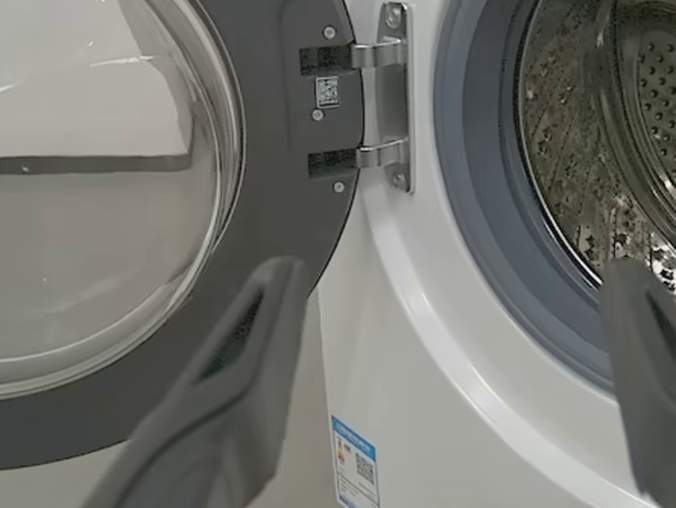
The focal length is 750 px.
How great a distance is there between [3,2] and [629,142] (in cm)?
59.0

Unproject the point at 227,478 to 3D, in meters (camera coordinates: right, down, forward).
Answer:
(-0.012, 0.023, 0.081)

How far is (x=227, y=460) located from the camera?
0.266 ft

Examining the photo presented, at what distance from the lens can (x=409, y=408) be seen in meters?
0.62

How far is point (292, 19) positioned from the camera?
0.48 m

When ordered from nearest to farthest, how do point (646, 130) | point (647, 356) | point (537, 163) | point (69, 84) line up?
point (647, 356), point (69, 84), point (537, 163), point (646, 130)

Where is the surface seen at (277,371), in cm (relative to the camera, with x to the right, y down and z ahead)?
(-0.8, 1.4, 9.4)

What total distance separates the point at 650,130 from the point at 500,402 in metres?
0.36

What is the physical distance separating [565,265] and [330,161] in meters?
0.19

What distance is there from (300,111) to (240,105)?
0.133ft

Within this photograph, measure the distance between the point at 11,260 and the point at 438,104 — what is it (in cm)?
28.9

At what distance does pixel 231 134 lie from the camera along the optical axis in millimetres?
488

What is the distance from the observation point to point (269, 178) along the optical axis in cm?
51.4

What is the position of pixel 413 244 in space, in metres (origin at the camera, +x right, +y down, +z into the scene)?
(0.058, -0.008, 0.578)

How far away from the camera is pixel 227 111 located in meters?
0.48

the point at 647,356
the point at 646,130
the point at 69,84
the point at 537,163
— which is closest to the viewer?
the point at 647,356

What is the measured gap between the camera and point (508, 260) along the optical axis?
517mm

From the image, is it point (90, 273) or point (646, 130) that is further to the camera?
point (646, 130)

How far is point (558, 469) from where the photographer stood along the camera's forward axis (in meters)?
0.51

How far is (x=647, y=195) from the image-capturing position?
74.2cm

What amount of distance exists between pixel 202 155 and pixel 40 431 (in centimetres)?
22.3

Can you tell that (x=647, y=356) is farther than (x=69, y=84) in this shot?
No

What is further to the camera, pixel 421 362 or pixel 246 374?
pixel 421 362
